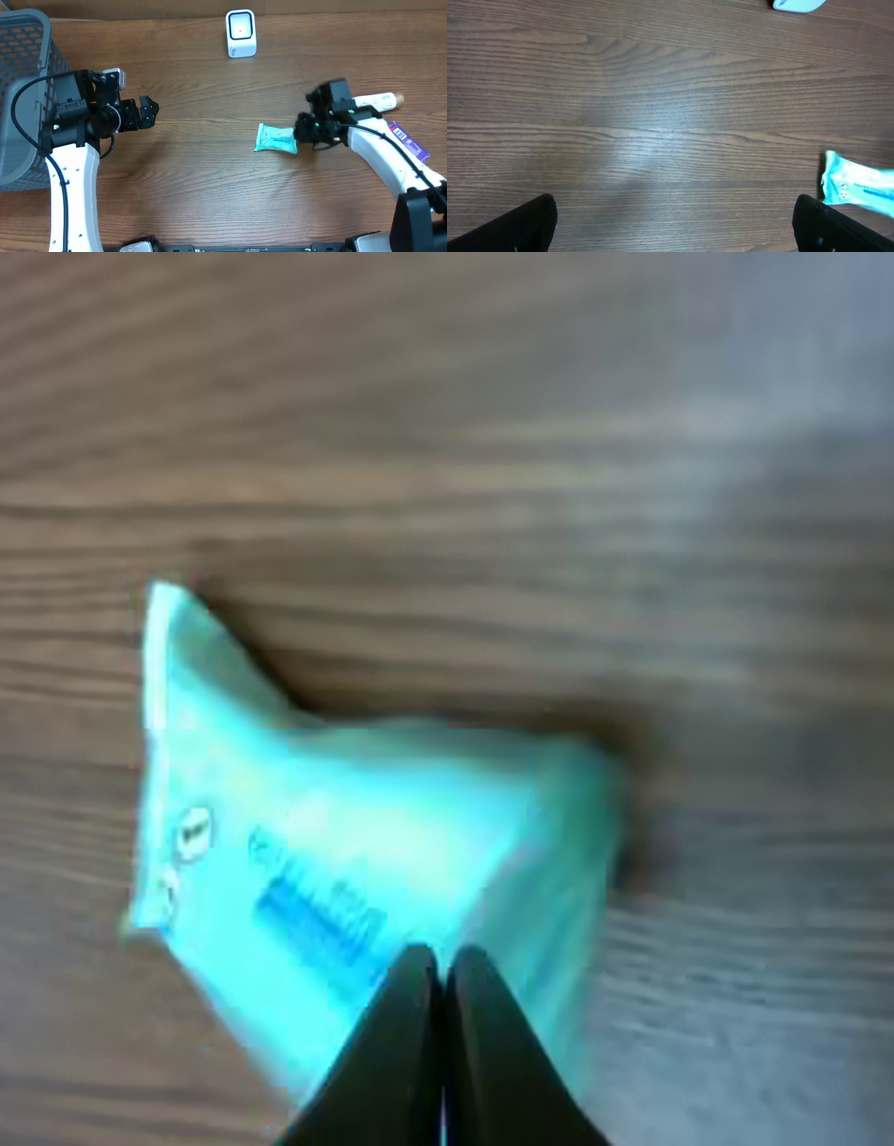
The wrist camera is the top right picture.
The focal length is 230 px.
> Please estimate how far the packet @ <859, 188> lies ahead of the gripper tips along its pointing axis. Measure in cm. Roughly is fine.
21
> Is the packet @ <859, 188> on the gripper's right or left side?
right
